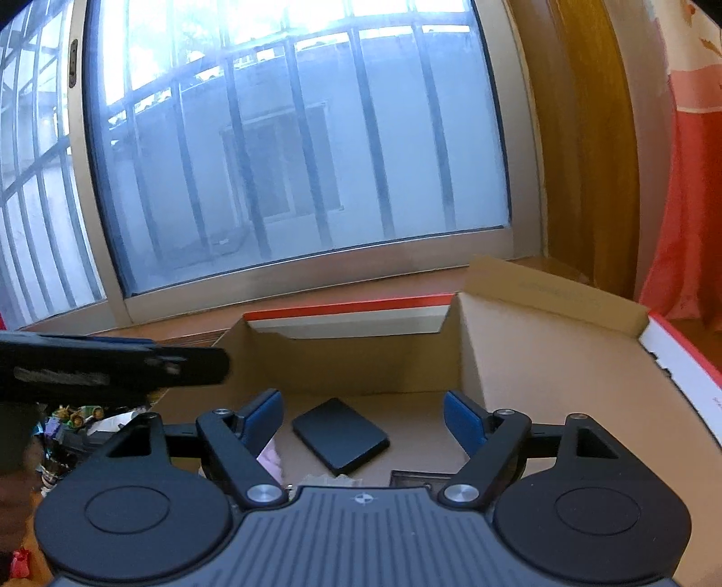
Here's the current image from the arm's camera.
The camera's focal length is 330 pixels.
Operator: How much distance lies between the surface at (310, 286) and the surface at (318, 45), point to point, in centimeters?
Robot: ~36.6 centimeters
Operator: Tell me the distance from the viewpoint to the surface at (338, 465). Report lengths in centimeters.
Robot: That's 28.6 centimeters.
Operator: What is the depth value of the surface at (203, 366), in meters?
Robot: It's about 0.138 meters away.
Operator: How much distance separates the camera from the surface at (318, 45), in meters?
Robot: I'd say 0.370 meters.
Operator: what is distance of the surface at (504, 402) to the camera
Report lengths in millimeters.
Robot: 176 millimeters from the camera.
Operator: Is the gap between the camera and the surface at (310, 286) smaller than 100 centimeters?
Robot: Yes
